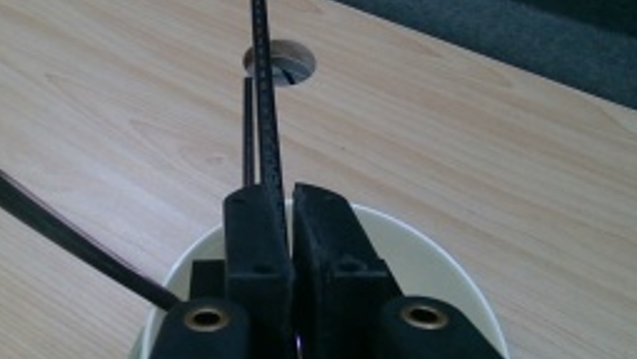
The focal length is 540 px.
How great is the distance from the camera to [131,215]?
28.3 centimetres

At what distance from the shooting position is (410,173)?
0.327 m

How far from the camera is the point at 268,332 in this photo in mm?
75

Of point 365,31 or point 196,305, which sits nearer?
point 196,305

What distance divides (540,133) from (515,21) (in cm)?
129.8

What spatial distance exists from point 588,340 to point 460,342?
242 millimetres

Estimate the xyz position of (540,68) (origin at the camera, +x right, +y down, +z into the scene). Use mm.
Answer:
(534, -271, 1427)

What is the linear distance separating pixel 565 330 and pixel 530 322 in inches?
0.63

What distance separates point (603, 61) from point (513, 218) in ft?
4.383

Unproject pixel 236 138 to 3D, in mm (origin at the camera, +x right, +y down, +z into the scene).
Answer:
(-50, -25, 327)

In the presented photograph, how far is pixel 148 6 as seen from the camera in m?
0.398

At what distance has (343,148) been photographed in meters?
0.333

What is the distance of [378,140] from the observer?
34.0cm

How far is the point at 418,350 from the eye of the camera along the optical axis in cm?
6.5

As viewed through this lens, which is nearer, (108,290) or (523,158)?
(108,290)

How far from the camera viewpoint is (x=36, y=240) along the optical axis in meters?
0.266

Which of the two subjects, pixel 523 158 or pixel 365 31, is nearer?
pixel 523 158
